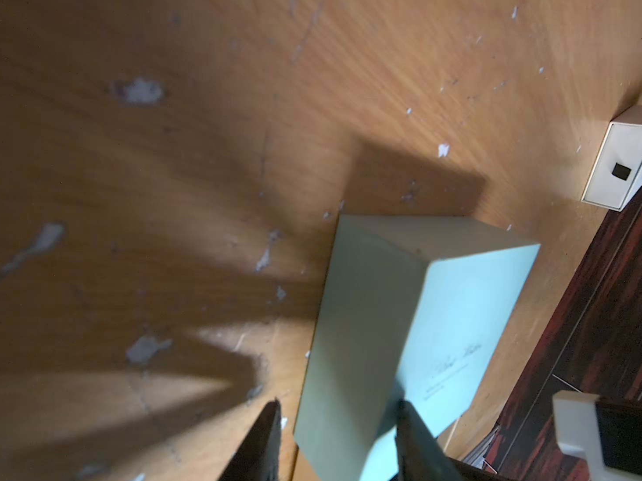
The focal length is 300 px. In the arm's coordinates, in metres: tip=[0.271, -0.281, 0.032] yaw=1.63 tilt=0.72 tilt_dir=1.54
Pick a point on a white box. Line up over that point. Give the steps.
White box: at (639, 130)
Where the gripper would land: (328, 412)
Gap right in the picture ≈ 0.375 m
Gap up in the picture ≈ 0.039 m
Picture right, in the arm's axes = (cos(yaw), sin(yaw)) = (cos(1.63), sin(1.63)) = (-0.059, 0.998)
Picture up, in the arm's axes = (-sin(yaw), cos(yaw)) = (-0.998, -0.059)
Move = gap right · picture right + gap up · picture up = 0.375 · (-0.059, 0.998) + 0.039 · (-0.998, -0.059) = (-0.061, 0.372) m
Goal = tip + move = (0.271, -0.281) + (-0.061, 0.372) = (0.210, 0.091) m
Length of the move = √((-0.061)² + 0.372²) = 0.377 m
Already lined up (within 0.02 m)? 0.377 ≥ 0.02, so no
